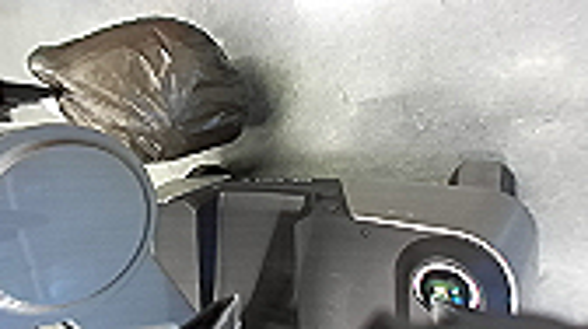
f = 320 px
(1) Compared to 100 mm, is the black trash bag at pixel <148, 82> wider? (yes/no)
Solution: yes
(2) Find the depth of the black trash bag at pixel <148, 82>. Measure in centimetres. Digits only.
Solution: 50.4
